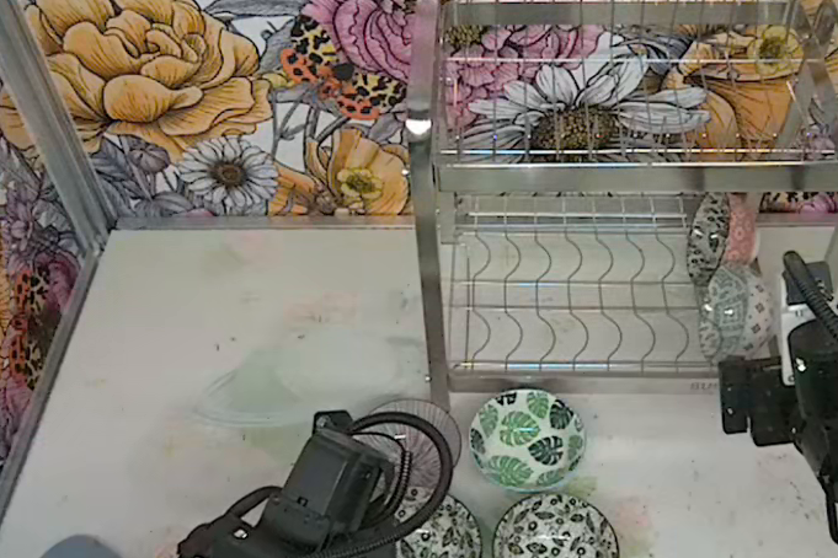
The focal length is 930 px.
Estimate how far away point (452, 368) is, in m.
1.042
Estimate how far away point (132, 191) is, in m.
1.227
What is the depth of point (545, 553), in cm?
90.4
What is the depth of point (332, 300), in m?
1.146
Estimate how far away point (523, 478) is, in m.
0.981
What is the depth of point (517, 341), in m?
1.058
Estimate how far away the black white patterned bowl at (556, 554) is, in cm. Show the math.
True span ≈ 12.1 cm
Endpoints: (491, 554), (620, 554)
Apparent span = 620 - 491 = 129 px
Distance = focal length * true span / apparent span = 930 * 12.1 / 129 = 87.2 cm
